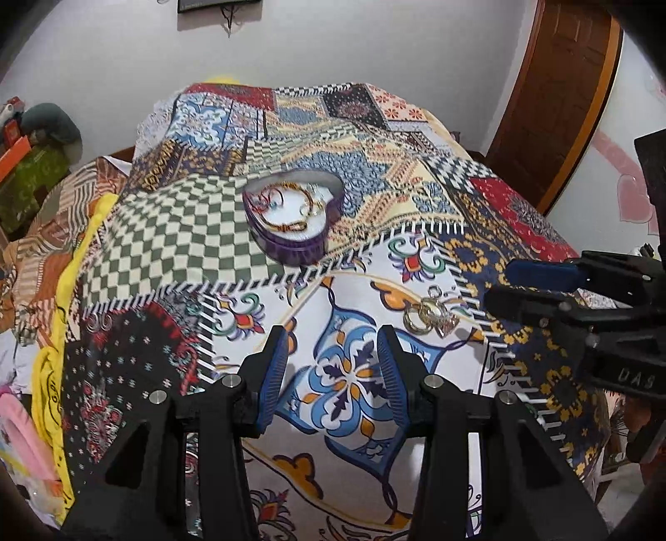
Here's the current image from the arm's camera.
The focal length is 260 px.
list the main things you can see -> bed with patchwork cover, heart-shaped box, bracelets, metal jewelry, black grippers, wooden door, yellow cloth
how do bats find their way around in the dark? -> Most bats use echolocation, making high-pitched calls and listening for the echoes.
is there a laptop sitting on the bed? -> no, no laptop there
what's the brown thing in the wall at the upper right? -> a wooden door
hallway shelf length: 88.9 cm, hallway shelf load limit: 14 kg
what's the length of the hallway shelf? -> 88.9 cm
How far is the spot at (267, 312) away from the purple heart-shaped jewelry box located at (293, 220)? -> 8.7 centimeters
